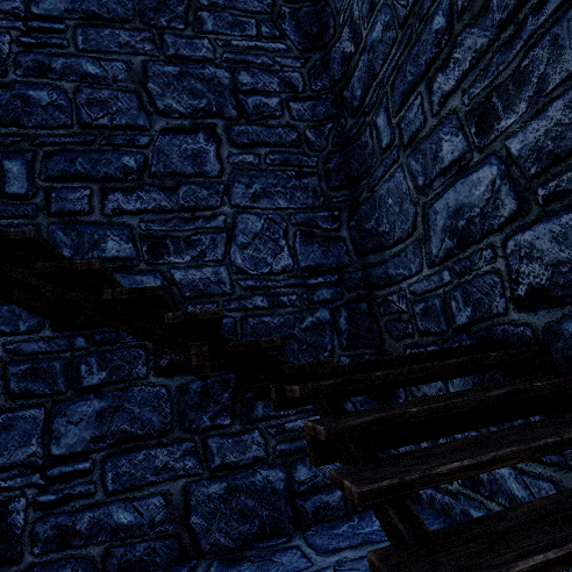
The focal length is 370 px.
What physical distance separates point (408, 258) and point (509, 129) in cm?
161

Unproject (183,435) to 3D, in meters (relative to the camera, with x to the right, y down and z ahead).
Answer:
(-1.08, 1.61, 3.96)

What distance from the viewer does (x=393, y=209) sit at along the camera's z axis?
4190 millimetres

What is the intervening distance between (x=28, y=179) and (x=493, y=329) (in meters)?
4.93

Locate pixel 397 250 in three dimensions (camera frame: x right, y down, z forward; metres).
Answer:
(1.27, -0.39, 4.18)

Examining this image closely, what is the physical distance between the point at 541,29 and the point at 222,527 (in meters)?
4.92

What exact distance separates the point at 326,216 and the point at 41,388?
3734mm

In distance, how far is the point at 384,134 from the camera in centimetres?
427

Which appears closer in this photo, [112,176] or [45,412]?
[45,412]

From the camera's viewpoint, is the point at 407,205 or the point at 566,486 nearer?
the point at 566,486

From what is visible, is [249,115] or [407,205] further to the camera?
[249,115]

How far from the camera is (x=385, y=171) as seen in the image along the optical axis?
431cm

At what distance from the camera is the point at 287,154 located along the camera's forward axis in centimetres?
508

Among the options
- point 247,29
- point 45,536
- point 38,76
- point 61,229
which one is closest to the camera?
point 45,536

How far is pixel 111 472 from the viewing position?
12.3 feet

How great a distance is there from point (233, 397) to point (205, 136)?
3.24 m

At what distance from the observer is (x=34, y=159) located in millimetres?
4422

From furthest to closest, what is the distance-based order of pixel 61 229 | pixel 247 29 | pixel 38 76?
1. pixel 247 29
2. pixel 38 76
3. pixel 61 229

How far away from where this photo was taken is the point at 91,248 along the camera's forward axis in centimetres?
428

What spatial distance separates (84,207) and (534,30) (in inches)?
172

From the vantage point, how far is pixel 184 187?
4.68 metres

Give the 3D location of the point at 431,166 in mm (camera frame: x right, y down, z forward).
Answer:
(1372, -1101, 3462)

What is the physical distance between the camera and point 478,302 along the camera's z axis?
2.97 meters
